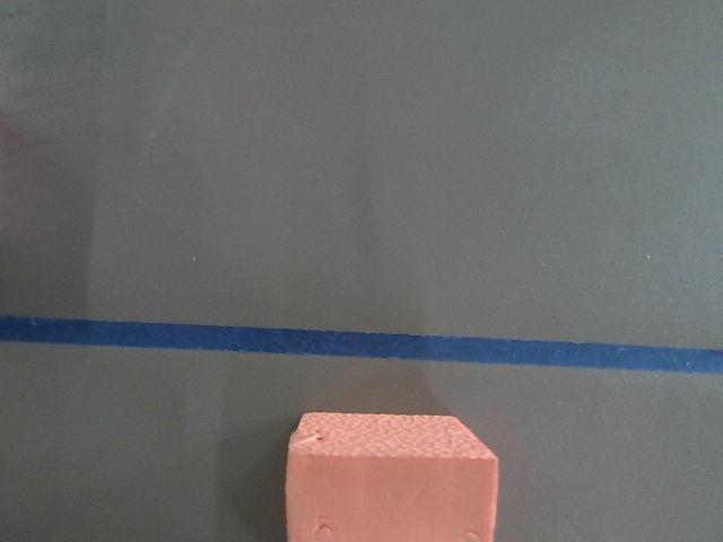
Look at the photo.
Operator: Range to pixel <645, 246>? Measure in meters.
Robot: 0.219 m.
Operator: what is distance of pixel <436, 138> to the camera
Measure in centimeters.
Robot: 21.7 cm.
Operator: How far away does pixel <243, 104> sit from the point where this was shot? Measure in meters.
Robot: 0.215 m.
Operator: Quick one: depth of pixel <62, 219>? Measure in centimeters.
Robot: 20.8 cm.
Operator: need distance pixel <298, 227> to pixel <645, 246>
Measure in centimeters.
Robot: 13.7 cm.
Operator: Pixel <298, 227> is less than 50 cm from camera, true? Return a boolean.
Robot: True
